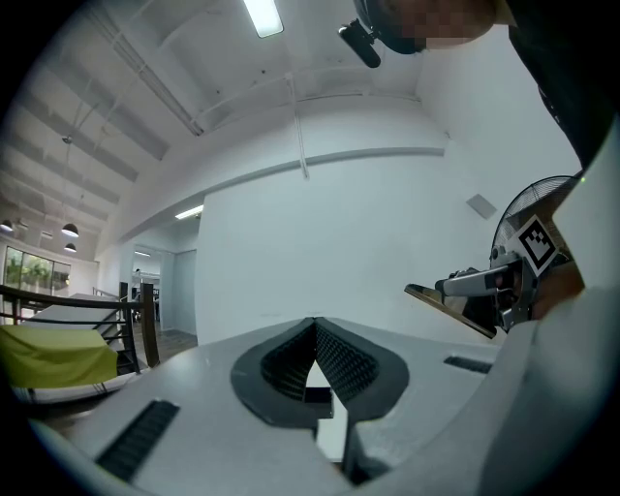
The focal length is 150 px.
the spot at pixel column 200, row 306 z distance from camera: 96.8 centimeters
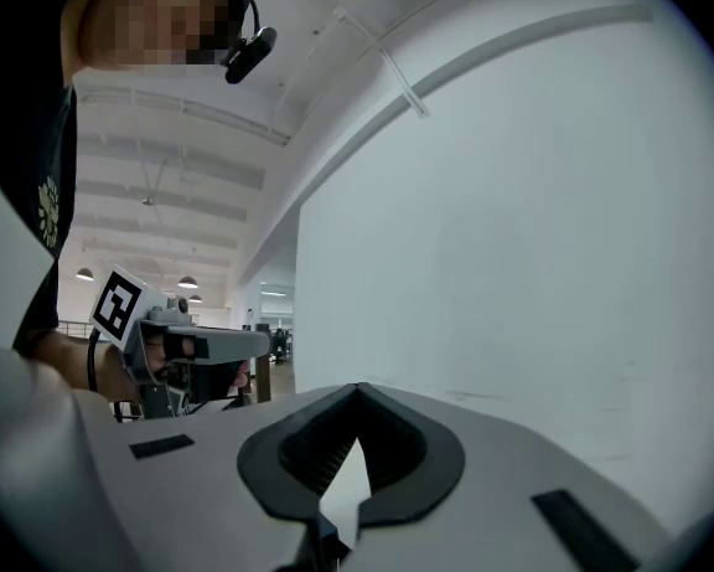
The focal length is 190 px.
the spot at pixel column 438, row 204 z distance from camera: 51.2 centimeters
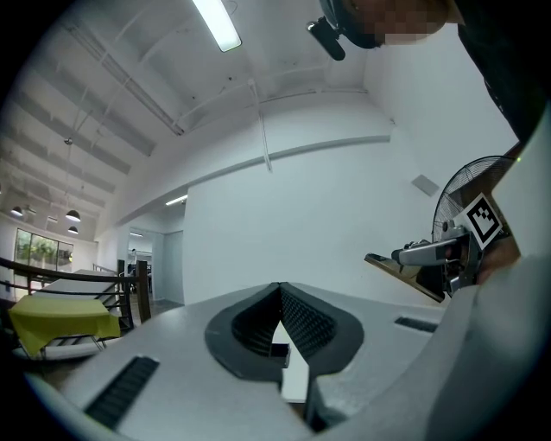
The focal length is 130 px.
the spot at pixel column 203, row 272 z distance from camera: 106.0 centimeters
